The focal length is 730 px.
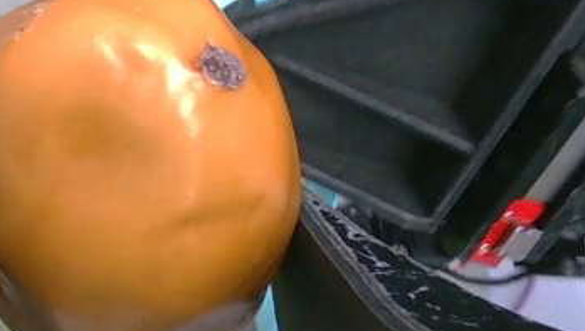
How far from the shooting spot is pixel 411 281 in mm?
97

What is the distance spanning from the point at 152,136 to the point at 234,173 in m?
0.013

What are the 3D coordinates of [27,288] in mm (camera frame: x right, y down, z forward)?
(-39, 18, 103)

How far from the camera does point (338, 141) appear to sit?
0.180 m

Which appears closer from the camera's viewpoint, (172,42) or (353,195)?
(172,42)

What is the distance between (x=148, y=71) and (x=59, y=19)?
15 millimetres

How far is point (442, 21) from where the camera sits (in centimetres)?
16.5

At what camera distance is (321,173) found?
17.8cm

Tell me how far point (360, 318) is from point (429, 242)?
3.89 inches

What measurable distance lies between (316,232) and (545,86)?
2.89 inches

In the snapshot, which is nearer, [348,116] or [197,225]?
[197,225]

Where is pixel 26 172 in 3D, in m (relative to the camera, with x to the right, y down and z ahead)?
(-0.037, 0.001, 0.096)

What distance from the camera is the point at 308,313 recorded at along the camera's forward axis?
117 mm

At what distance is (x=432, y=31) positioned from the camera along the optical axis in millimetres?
166

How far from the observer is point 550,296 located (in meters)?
0.831

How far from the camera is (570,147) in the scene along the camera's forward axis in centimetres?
16.4

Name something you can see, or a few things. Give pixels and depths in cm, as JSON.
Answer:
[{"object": "orange-brown toy fruit", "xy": [113, 167], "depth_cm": 9.6}]

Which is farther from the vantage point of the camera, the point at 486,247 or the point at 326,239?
the point at 486,247
